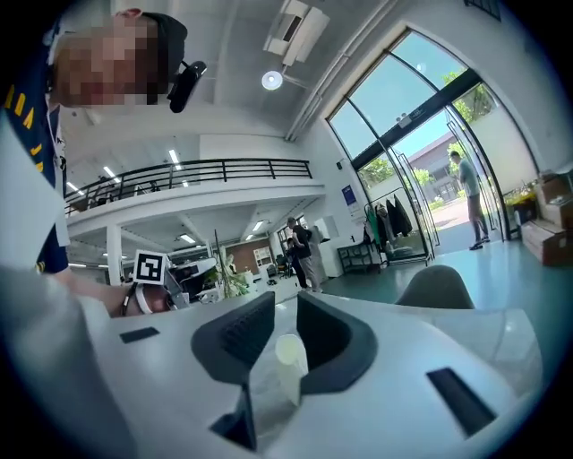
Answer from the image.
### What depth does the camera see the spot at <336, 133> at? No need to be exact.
289 cm

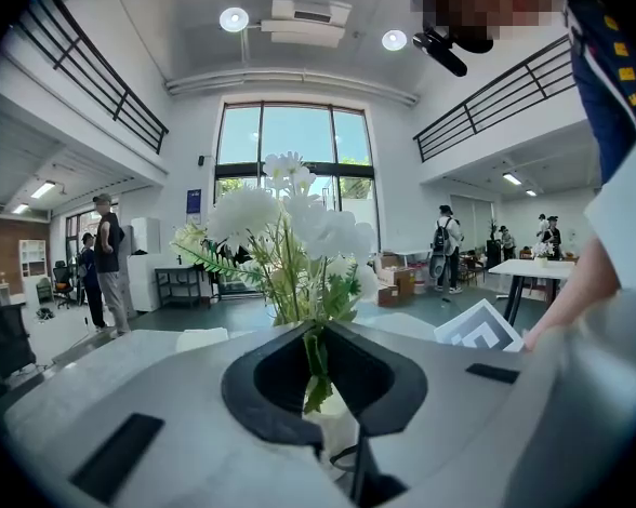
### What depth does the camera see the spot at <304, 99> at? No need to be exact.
252 cm

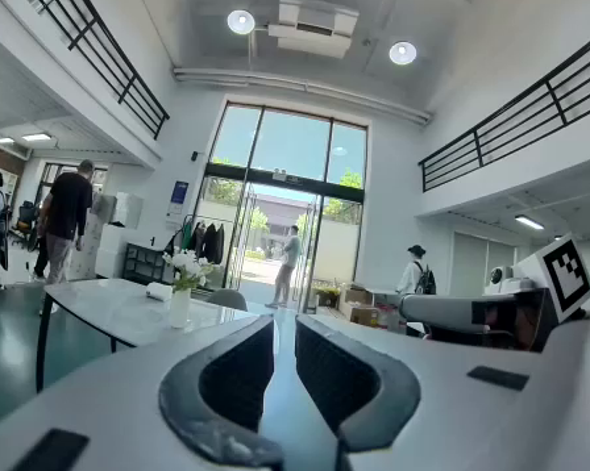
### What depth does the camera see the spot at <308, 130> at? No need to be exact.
367 cm

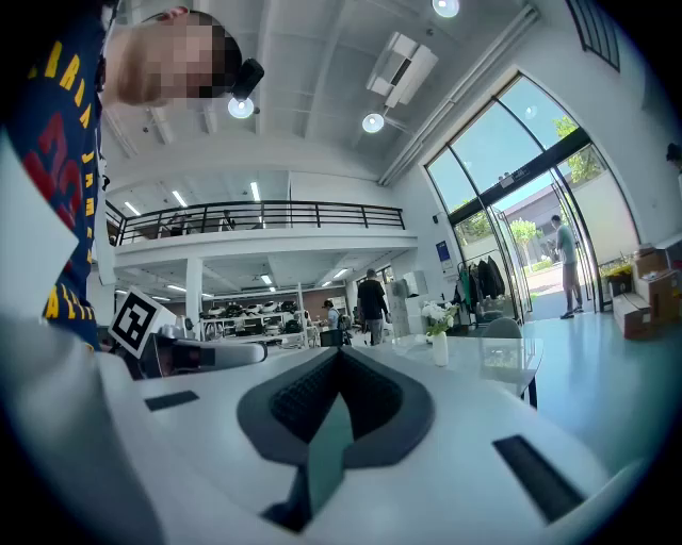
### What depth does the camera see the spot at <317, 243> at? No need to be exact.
288 cm

